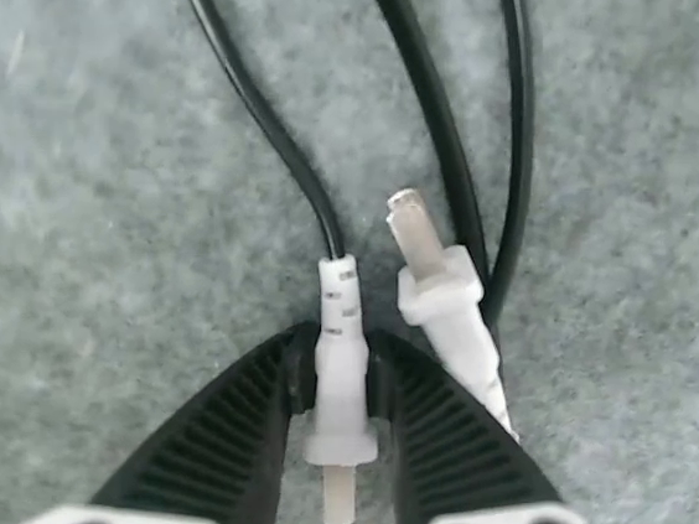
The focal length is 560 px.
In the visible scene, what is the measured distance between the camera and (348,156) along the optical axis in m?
0.10

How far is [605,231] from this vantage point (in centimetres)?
11.6

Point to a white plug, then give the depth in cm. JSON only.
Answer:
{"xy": [340, 393], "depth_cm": 10.9}

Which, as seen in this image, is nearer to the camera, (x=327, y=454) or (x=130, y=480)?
(x=130, y=480)

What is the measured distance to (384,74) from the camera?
10.1cm

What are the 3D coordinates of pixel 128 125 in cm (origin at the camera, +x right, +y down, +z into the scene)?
(-3.8, -2.4, 9.9)

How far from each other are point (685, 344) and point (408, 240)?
3.06 inches

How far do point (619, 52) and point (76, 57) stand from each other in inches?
3.81

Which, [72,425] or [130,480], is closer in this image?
[130,480]

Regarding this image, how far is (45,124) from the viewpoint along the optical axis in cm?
9.8

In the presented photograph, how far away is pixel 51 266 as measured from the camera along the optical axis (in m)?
0.11

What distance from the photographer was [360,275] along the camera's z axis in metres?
0.11

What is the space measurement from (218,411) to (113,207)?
0.04 m

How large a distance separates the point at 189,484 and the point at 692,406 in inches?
4.72

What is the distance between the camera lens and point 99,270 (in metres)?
0.11

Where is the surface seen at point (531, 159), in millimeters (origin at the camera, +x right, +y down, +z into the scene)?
(36, -20, 108)

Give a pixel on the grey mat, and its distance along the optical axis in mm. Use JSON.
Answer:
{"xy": [92, 145], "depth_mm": 100}

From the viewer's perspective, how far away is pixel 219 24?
0.312ft
